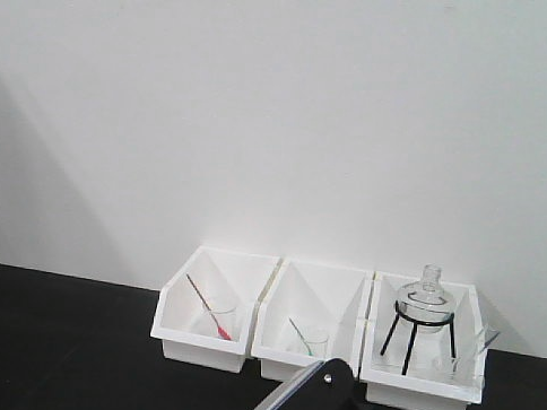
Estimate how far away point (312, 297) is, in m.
0.996
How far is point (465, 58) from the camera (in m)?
0.790
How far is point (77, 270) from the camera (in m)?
1.164
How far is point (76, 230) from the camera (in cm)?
112.6
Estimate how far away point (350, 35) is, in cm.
83.1
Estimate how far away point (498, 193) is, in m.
0.840
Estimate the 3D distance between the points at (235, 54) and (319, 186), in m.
0.253
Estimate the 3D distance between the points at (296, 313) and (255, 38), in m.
0.474
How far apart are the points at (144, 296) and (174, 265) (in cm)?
8.7
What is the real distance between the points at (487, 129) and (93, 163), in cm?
67.1
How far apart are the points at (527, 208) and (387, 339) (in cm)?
29.9
